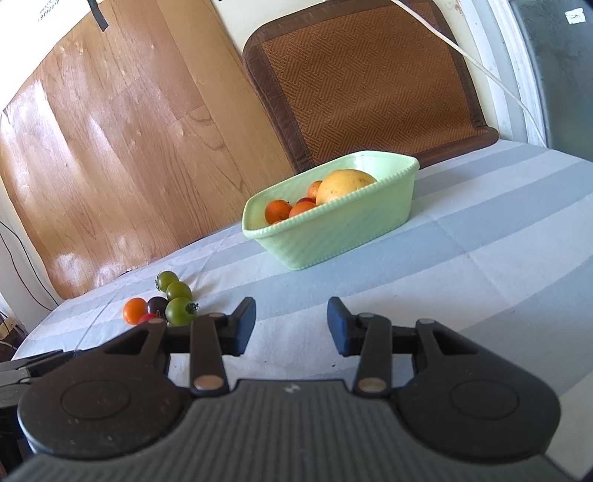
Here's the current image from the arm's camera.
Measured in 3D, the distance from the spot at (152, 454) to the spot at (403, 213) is 24.7 centimetres.
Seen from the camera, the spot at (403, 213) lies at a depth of 23.6 centimetres.
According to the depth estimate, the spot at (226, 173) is 47.6 centimetres from the camera.
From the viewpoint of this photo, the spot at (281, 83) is 38.7 centimetres away.
